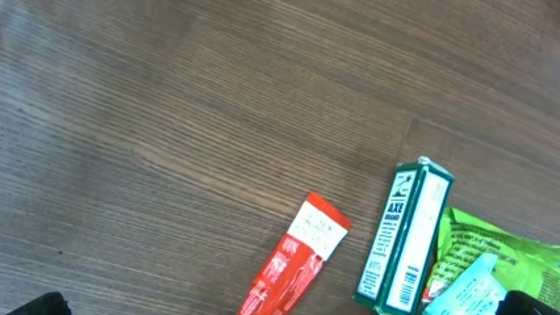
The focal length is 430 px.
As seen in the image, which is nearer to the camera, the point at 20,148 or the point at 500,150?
the point at 20,148

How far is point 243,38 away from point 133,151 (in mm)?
100

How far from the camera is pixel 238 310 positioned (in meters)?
0.255

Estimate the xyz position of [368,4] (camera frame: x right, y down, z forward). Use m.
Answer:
(0.064, -0.110, 0.306)

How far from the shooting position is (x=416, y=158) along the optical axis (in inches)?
11.80

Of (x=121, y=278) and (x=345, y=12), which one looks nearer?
(x=121, y=278)

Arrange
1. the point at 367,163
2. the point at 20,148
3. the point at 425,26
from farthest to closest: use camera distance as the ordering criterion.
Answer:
the point at 425,26 > the point at 367,163 > the point at 20,148

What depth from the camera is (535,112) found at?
33.2 cm

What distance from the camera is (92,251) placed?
24.0cm

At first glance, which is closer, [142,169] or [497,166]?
[142,169]

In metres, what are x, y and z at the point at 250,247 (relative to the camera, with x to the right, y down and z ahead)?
(-0.018, 0.055, 0.262)

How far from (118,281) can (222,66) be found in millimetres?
143

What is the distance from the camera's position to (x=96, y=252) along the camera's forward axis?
9.46 inches

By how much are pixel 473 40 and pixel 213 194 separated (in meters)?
0.230

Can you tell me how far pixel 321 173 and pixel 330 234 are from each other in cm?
4.0

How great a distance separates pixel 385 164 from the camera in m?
0.293

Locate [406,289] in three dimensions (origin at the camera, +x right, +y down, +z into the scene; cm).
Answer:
(7.4, 7.8, 24.7)

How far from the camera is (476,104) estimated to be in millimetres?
319

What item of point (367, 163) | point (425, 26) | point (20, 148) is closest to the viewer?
point (20, 148)

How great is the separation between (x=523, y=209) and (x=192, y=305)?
0.819 feet

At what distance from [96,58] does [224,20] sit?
3.21 inches

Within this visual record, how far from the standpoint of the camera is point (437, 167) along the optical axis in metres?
0.262

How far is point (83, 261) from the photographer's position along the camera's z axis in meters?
0.238
